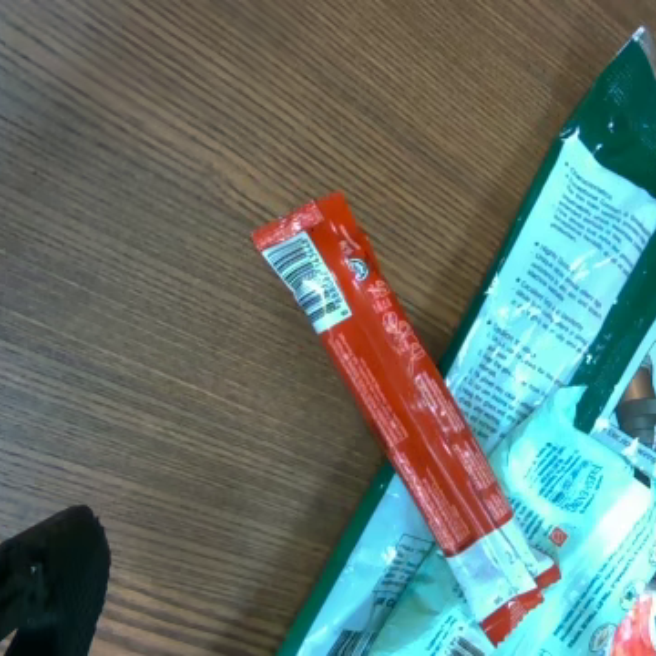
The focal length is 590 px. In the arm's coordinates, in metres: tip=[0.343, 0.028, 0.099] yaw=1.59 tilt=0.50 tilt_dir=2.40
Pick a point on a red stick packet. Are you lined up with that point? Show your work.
Red stick packet: pixel (314, 246)
Going straight down, the gripper lands at: (294, 396)
Offset right in the picture ≈ 0.006 m
Offset up in the picture ≈ 0.050 m
Picture right, in the arm's axes = (cos(yaw), sin(yaw)) = (cos(1.59), sin(1.59)) = (-0.019, 1.000)
Picture up, in the arm's axes = (-sin(yaw), cos(yaw)) = (-1.000, -0.019)
Move = offset right × picture right + offset up × picture up = 0.006 × (-0.019, 1.000) + 0.050 × (-1.000, -0.019) = (-0.050, 0.005) m
Target = tip + move = (0.343, 0.028) + (-0.050, 0.005) = (0.293, 0.033) m
Length of the move = √((-0.050)² + 0.005²) = 0.050 m
Lined up (within 0.02 m)? 0.050 ≥ 0.02, so no
